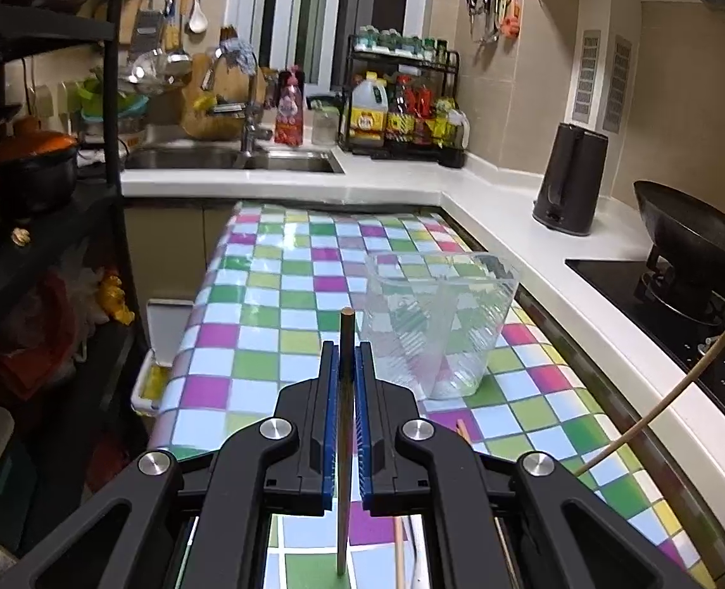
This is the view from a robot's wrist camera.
**Camera-to-point at column 76, row 334 range?**
Around 73.9 cm

**Which one is closer up, the point at column 442, row 474 or the point at column 150, row 64?**
The point at column 442, row 474

**Pick the farther one: the point at column 191, row 132 or the counter at column 284, row 280.**
The point at column 191, row 132

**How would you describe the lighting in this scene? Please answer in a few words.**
Bright indoor lighting

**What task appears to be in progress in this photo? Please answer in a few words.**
Picking up thin sticks

**How much more remote from the camera is the point at column 290, row 37 than the point at column 519, row 101?**
Around 26.8 cm

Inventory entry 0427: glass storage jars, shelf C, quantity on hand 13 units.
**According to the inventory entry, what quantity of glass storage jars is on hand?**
The quantity of glass storage jars on hand is 13 units.

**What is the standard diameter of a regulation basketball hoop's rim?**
The rim of a regulation basketball hoop has an inside diameter of 18 inches, or about 46 centimetres.

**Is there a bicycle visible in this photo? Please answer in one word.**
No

